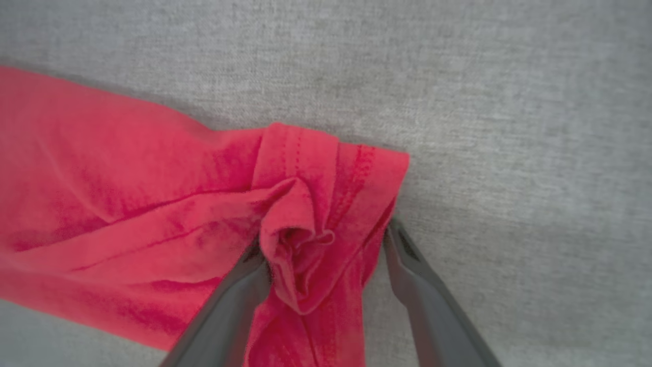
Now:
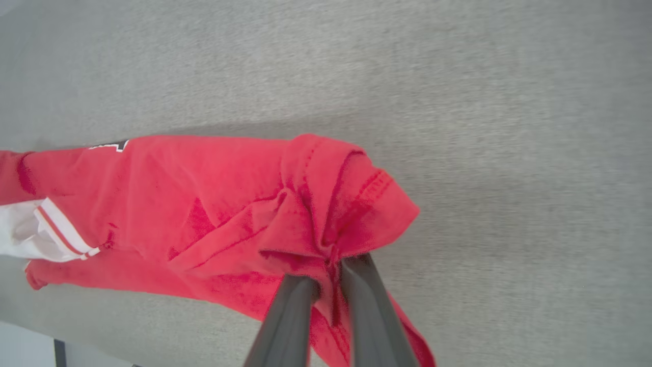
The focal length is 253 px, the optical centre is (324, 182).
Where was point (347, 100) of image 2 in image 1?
[473, 19]
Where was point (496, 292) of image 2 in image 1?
out of view
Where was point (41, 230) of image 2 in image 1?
out of view
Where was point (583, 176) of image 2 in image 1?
out of view
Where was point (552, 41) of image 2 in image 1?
out of view
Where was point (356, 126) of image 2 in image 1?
[486, 78]
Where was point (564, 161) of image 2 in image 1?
out of view
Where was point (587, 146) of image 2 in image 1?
out of view
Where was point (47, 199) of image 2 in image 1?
out of view
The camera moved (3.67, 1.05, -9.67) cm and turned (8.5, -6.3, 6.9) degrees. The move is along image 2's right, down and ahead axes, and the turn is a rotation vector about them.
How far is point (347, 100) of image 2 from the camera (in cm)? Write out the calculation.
Match in image 1: (473, 19)
Lens distortion: small
Corrected for the turn = (473, 19) rotated by (-8.5, 6.3, -6.9) degrees = (479, 42)
Shift in x = 479 - 347 = 132 px
Pixels from centre = 479 - 324 = 155 px
Depth = (focal length * move right - pixels from centre * move ahead) / shift = (253 * 3.67 - 155 * (-9.67)) / 132 = (928.51 - (-1498.85)) / 132 = 2427.36 / 132 = 18.4 cm
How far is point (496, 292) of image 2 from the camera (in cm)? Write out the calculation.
Match in image 1: out of view, so can't triangulate
Depth: about 15.3 cm
